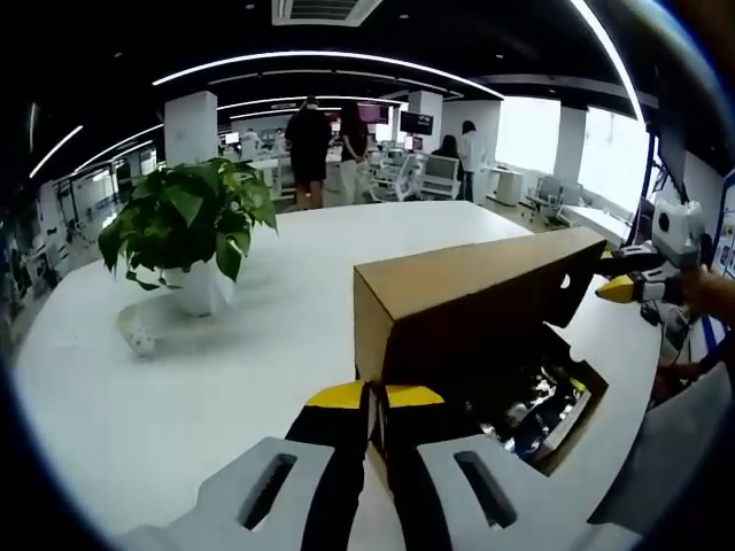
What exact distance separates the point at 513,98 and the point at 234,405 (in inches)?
262.41

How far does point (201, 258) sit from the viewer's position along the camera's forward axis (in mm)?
334

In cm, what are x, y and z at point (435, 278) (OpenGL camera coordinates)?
(2.6, -0.2, -10.2)

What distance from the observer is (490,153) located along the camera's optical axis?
5.005 metres

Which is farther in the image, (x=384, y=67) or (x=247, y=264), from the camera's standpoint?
(x=384, y=67)

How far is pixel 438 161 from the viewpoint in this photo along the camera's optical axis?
277.2cm

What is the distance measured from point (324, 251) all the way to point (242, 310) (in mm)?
286

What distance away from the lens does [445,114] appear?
592.4 cm

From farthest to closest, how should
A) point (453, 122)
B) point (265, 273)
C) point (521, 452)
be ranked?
point (453, 122) → point (265, 273) → point (521, 452)

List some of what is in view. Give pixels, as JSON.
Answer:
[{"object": "white table", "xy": [172, 390]}, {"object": "cardboard lid", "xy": [477, 301]}]

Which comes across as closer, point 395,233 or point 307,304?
point 307,304

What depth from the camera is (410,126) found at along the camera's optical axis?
338.5 cm

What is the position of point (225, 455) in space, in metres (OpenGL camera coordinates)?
(-0.188, -0.227, -0.195)

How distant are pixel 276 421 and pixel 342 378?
11.6cm

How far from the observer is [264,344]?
0.365 m

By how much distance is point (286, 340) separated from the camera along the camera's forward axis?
0.379m

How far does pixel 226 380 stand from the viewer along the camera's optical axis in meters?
0.294

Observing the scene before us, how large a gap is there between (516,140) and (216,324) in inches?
241.93
